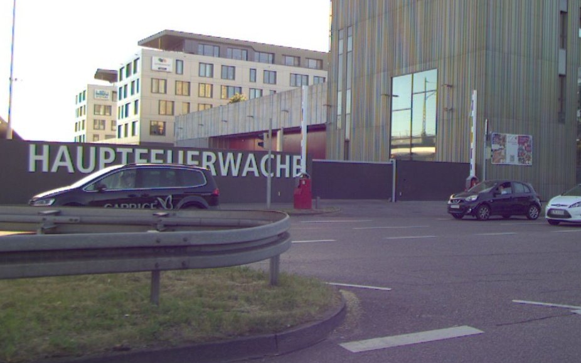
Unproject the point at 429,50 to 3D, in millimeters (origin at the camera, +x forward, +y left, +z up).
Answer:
(39474, -9040, 8139)

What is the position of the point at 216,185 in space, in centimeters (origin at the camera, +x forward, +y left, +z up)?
(1640, 194, -11)

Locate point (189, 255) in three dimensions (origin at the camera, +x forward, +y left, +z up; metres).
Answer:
(5.12, 0.82, -0.58)

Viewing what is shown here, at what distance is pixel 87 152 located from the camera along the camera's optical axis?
83.2 ft

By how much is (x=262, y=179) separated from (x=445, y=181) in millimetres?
11813

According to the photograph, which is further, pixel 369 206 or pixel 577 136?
pixel 577 136

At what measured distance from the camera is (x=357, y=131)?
1842 inches

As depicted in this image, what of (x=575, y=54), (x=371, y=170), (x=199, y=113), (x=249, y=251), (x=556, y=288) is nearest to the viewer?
(x=249, y=251)

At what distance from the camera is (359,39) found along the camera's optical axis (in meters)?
46.6

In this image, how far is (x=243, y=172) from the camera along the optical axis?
28563 mm

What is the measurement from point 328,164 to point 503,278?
76.6 feet

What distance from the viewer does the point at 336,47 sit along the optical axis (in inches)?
1959

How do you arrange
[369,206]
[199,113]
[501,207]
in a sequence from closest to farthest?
[501,207]
[369,206]
[199,113]

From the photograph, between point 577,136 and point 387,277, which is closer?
point 387,277

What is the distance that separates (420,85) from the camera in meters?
44.9

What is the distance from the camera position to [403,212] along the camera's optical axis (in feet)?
75.6

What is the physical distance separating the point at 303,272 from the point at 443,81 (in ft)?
105

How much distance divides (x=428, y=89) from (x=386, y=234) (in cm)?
3304

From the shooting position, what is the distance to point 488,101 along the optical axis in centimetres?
3585

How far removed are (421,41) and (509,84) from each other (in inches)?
263

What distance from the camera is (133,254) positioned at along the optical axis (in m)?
4.93

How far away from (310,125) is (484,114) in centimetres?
2890

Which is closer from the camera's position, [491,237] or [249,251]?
[249,251]
